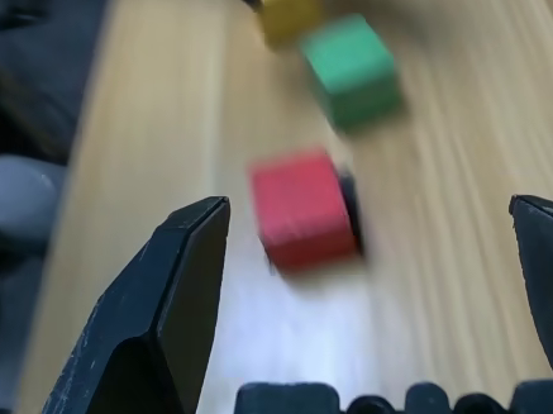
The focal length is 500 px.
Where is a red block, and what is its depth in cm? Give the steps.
Location: (304, 223)
Edges: (286, 158), (314, 263)
Size in pixels = √((314 − 286)² + (263 − 158)²) = 109 px
True size ≈ 5.1 cm
Distance = focal length × true size ÷ size in pixels = 500 × 5.1 ÷ 109 = 23.4 cm
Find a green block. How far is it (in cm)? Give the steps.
Location: (348, 58)
Edges: (317, 87), (391, 55)
Size in pixels = √((391 − 317)² + (87 − 55)²) = 81 px
True size ≈ 4.1 cm
Distance = focal length × true size ÷ size in pixels = 500 × 4.1 ÷ 81 = 25.3 cm
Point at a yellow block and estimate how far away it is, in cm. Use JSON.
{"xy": [290, 14], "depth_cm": 32.2}
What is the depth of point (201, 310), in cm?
10.2
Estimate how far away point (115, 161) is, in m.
0.291
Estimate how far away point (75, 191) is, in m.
0.283
